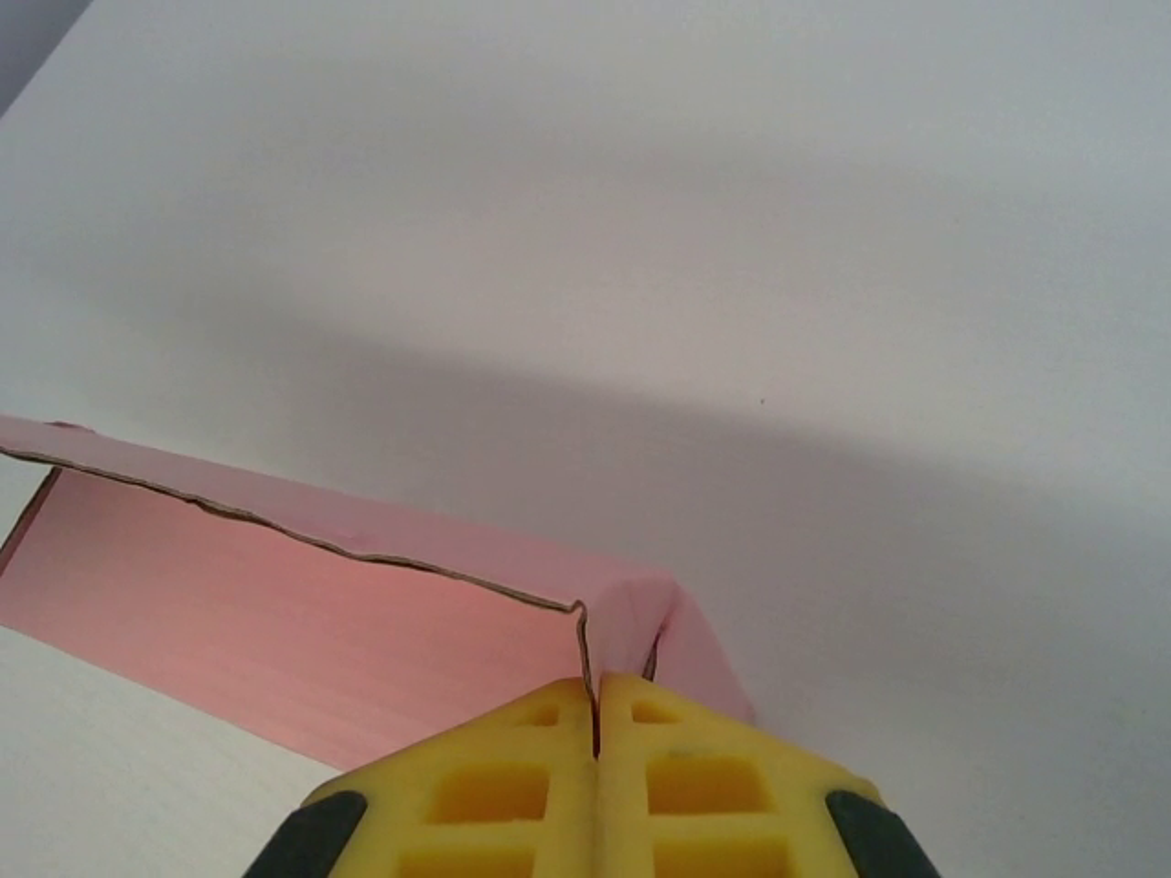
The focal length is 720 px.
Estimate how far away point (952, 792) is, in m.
0.171
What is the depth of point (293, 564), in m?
0.126
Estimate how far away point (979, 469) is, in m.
0.198
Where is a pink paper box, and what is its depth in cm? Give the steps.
Pixel: (343, 626)
Endpoints: (327, 762), (390, 506)
Size in the image = √((390 - 327)² + (762 - 506)²) = 264 px
True size ≈ 4.4 cm
Depth = focal length · true size / size in the image = 720 · 4.4 / 264 = 12.0 cm
